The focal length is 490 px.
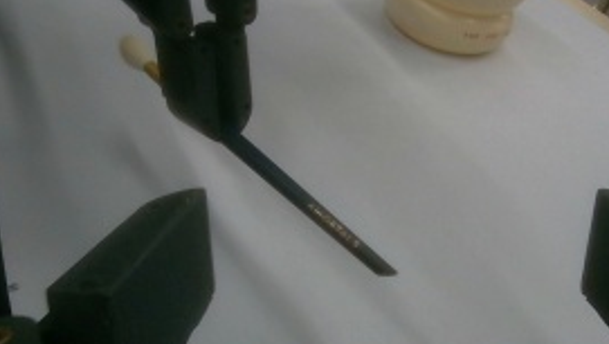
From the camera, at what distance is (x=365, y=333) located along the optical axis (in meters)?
0.19

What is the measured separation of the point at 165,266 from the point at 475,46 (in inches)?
12.79

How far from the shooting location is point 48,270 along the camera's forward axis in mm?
193

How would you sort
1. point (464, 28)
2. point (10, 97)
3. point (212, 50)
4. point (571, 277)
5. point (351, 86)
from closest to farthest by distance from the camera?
point (212, 50)
point (571, 277)
point (10, 97)
point (351, 86)
point (464, 28)

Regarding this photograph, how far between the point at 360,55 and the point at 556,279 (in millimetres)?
193

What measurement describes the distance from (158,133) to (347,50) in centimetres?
14.9

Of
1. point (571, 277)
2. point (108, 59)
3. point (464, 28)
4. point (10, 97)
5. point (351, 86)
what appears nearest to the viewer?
point (571, 277)

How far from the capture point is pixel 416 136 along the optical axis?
0.938 ft

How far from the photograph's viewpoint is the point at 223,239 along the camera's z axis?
215 mm

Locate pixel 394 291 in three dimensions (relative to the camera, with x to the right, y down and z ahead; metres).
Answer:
(0.039, 0.052, 0.208)

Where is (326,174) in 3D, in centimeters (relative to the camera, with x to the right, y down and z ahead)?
(1.2, 0.1, 25.3)

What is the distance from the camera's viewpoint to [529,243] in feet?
0.79

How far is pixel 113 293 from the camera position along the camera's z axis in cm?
6.6

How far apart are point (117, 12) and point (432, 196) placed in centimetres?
22.7

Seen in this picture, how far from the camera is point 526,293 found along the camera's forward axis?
218mm

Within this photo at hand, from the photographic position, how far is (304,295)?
0.660 ft

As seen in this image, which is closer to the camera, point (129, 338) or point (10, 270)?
point (129, 338)

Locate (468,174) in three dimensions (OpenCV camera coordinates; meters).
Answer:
(0.093, 0.001, 0.270)

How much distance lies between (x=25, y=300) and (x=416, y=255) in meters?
0.16

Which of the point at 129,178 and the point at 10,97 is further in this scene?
the point at 10,97

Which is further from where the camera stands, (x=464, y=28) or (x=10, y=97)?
(x=464, y=28)

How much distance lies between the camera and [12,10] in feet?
0.99

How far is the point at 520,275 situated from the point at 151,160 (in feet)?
0.60
